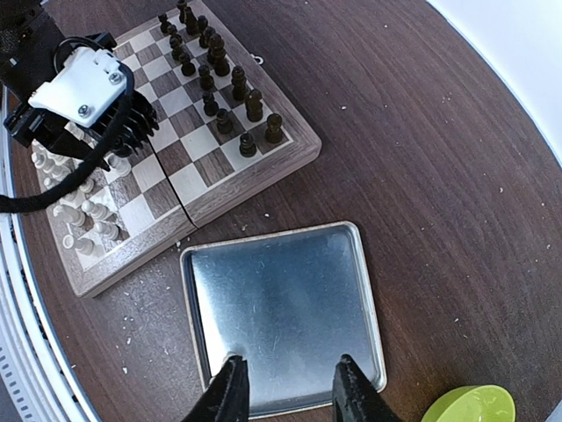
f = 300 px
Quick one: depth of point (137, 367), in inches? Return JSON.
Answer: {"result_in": 9.5}
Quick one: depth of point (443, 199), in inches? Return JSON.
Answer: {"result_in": 11.8}
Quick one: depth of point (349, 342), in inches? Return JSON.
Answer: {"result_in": 10.2}
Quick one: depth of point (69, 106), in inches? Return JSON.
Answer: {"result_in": 5.2}
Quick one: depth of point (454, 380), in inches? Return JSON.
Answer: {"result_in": 9.8}
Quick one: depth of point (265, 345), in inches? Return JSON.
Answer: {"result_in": 10.0}
